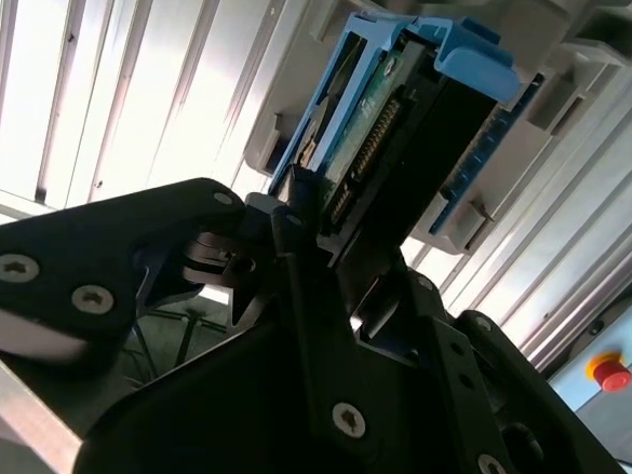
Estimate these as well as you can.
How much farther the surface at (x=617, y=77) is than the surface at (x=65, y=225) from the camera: 245 millimetres.
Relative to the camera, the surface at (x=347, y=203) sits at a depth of 115 millimetres.
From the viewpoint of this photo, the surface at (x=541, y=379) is 105 millimetres away.
